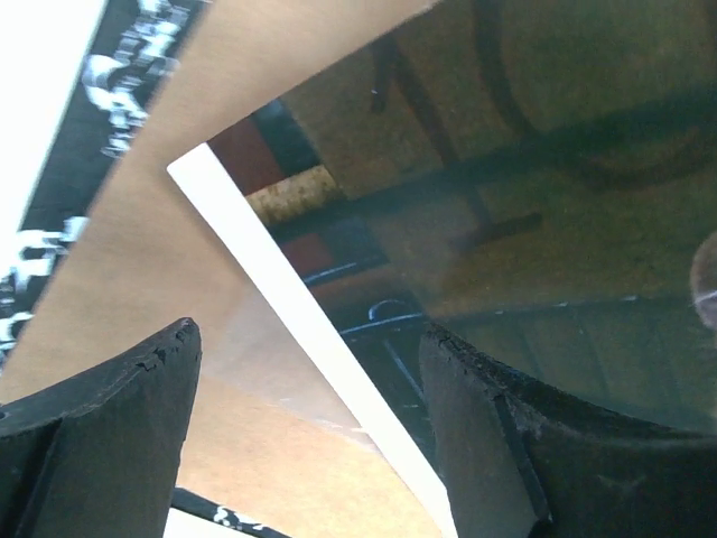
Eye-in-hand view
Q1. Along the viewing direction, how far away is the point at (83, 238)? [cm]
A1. 17.0

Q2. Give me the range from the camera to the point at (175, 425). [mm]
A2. 120

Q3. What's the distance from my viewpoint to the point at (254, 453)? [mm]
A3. 212

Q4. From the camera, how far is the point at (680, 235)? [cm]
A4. 18.4

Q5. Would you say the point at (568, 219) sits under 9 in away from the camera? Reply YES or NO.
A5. YES.

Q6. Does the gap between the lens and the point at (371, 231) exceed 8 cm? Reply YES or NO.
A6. YES.

